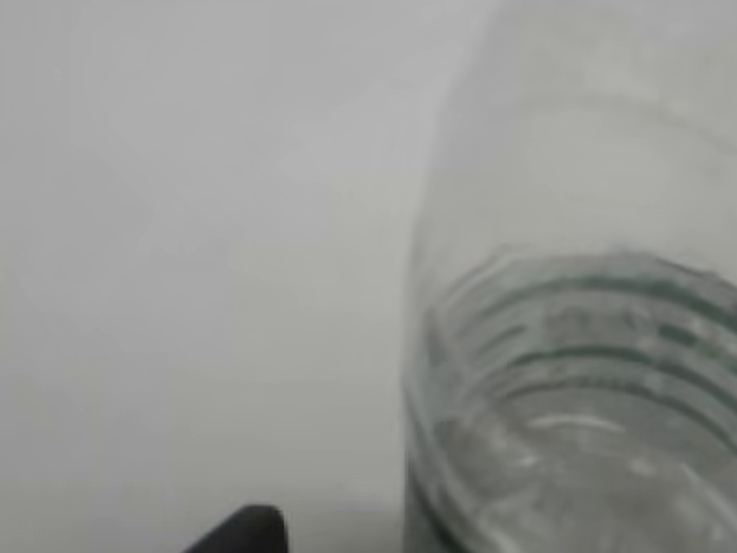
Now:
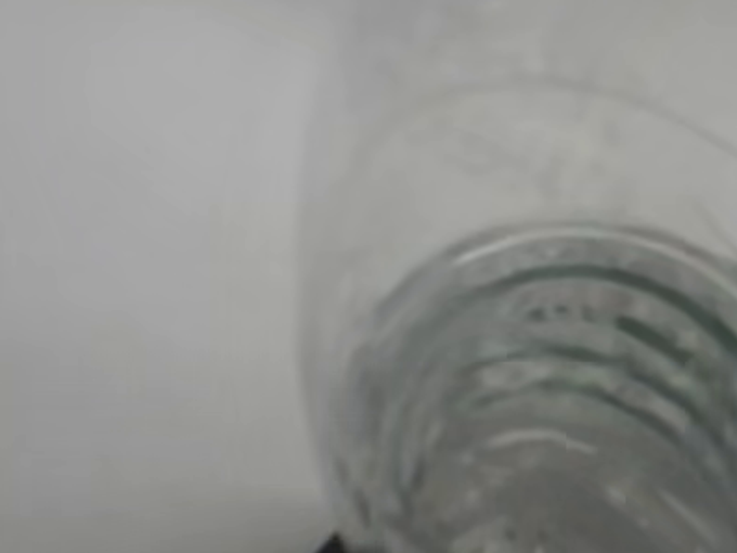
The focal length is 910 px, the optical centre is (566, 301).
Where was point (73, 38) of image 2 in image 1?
[126, 66]
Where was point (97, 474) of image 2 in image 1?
[152, 451]
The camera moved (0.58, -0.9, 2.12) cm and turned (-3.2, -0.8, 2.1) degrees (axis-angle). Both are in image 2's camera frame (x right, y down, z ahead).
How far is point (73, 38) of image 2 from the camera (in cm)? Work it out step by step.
In image 1: (126, 66)
Lens distortion: small
With the camera's turn undone = (126, 66) rotated by (3.2, 0.8, -2.1) degrees = (126, 29)
Parallax in x = 126 − 73 = 53 px
Pixels from centre = 126 − 566 = -440 px
Depth = (focal length × move right − pixels from centre × move ahead) / parallax = (910 × 0.58 − (-440) × 2.12) / 53 = (527.8 − (-932.8)) / 53 = 1460.6 / 53 = 27.6 cm
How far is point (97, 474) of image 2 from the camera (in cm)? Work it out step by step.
In image 1: (152, 451)
Lens distortion: small
With the camera's turn undone = (152, 451) rotated by (3.2, 0.8, -2.1) degrees = (175, 413)
Parallax in x = 175 − 97 = 78 px
Pixels from centre = 175 − 566 = -391 px
Depth = (focal length × move right − pixels from centre × move ahead) / parallax = (910 × 0.58 − (-391) × 2.12) / 78 = (527.8 − (-828.92)) / 78 = 1356.72 / 78 = 17.4 cm
